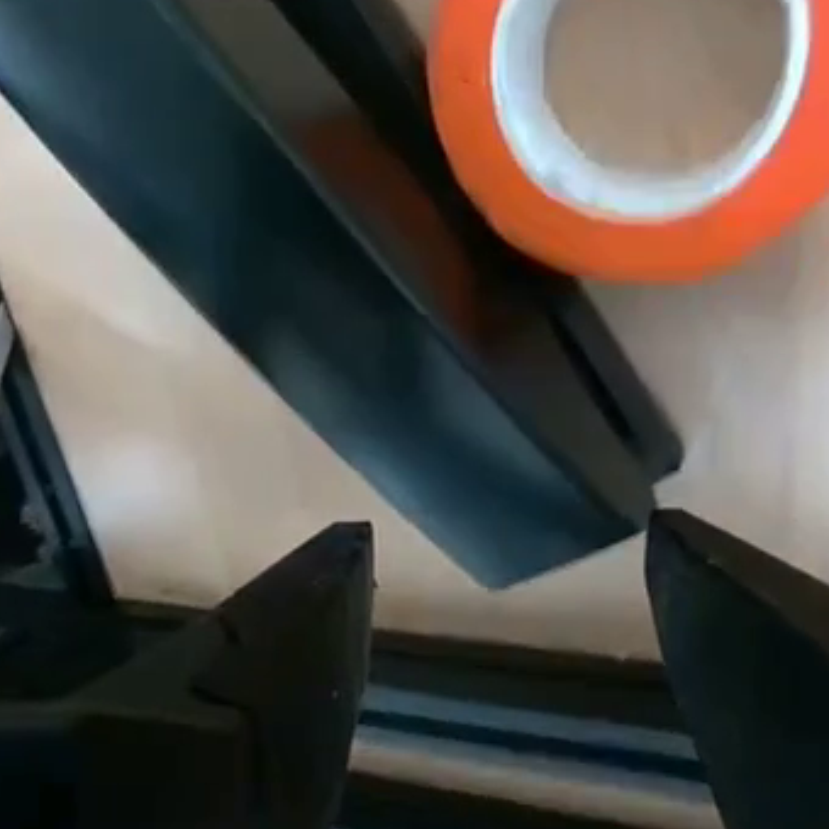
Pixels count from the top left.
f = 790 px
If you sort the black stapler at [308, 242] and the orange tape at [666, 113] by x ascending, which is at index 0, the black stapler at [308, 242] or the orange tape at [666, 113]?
The black stapler
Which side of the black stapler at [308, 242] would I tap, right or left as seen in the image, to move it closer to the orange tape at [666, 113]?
Left
